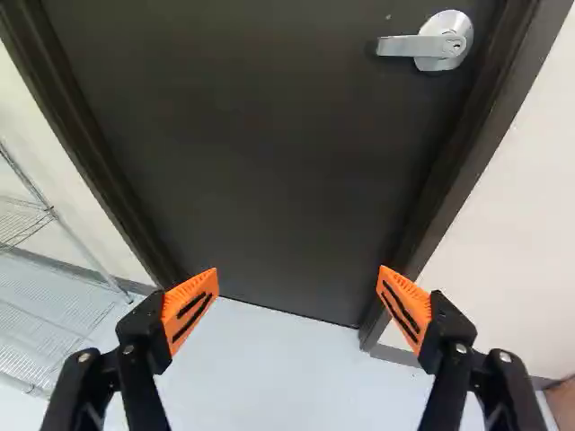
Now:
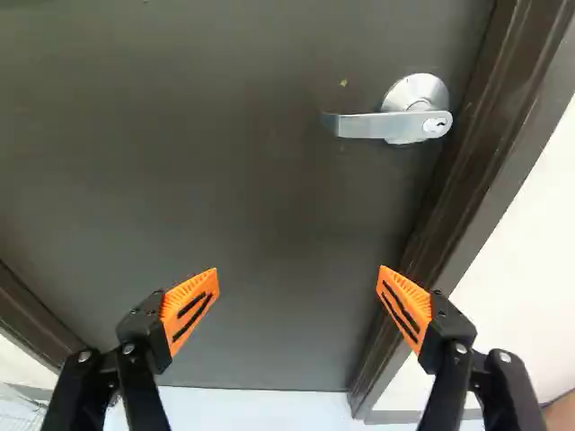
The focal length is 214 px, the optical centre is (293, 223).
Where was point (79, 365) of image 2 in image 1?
on the gripper
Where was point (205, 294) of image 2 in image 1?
on the gripper
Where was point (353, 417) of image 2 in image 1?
[361, 349]
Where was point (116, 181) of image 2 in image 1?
[206, 76]
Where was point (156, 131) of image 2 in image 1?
[244, 28]
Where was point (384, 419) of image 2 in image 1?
[389, 356]
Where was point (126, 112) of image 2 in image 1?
[224, 10]
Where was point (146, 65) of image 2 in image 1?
out of view
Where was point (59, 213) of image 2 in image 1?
[160, 105]
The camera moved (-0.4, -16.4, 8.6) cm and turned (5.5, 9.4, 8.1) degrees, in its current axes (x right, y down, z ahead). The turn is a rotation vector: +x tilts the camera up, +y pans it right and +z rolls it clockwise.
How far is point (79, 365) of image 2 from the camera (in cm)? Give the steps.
Same point in image 1: it moves with the camera, so can't triangulate
Depth by eye ≈ 9.5 cm
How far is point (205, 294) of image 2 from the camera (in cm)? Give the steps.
Same point in image 1: it moves with the camera, so can't triangulate
Depth by eye ≈ 17.1 cm
